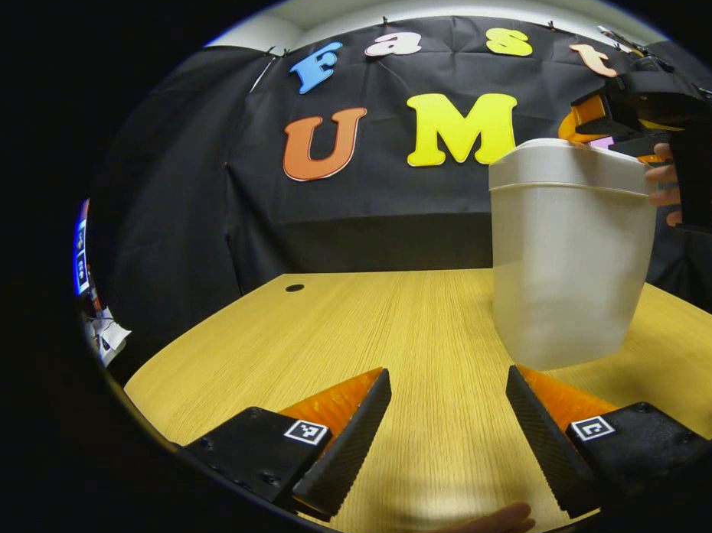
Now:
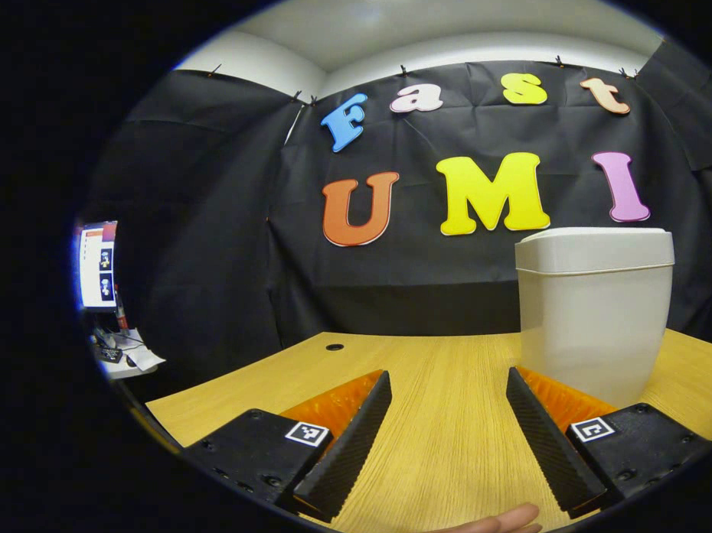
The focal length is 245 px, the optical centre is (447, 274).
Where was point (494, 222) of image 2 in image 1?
[464, 154]
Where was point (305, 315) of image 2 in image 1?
[263, 257]
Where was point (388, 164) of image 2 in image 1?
[356, 101]
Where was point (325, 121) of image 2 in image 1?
[295, 68]
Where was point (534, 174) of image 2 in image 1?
[510, 114]
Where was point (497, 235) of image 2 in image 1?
[466, 168]
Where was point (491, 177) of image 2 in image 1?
[464, 113]
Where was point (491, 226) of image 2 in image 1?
[460, 159]
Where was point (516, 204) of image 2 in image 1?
[488, 139]
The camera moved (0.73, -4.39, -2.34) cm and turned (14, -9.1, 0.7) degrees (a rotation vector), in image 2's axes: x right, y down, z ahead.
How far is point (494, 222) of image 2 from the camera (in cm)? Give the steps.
Same point in image 1: (464, 154)
Lens distortion: too large to triangulate
Depth by eye ≈ 68.5 cm
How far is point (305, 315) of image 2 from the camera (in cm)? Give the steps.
Same point in image 1: (263, 257)
Lens distortion: too large to triangulate
Depth by eye ≈ 74.3 cm
